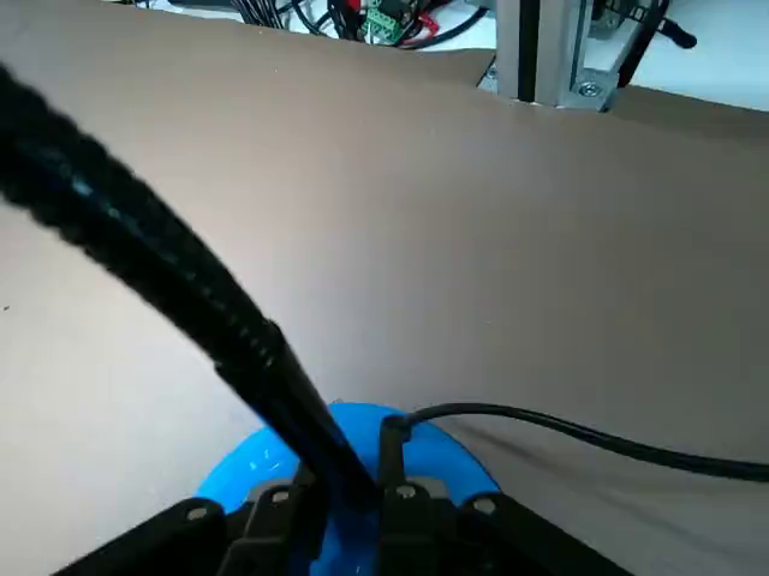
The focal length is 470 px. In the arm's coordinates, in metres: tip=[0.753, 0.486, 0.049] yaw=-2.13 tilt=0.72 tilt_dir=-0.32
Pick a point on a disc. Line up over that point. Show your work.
Disc: pixel (447, 461)
Going straight down, the gripper lands at: (360, 452)
Offset right in the image ≈ 0.026 m
Offset up in the image ≈ 0.001 m
Image right, in the arm's axes = (cos(yaw), sin(yaw)) = (cos(-2.13), sin(-2.13)) = (-0.531, -0.848)
Image up, in the arm's axes = (-sin(yaw), cos(yaw)) = (0.848, -0.531)
Move = offset right × image right + offset up × image up = 0.026 × (-0.531, -0.848) + 0.001 × (0.848, -0.531) = (-0.013, -0.023) m
New position = tip + move = (0.753, 0.486) + (-0.013, -0.023) = (0.740, 0.463) m
Distance to move = √((-0.013)² + (-0.023)²) = 0.026 m
Lined up already (within 0.02 m)? 0.026 ≥ 0.02, so no
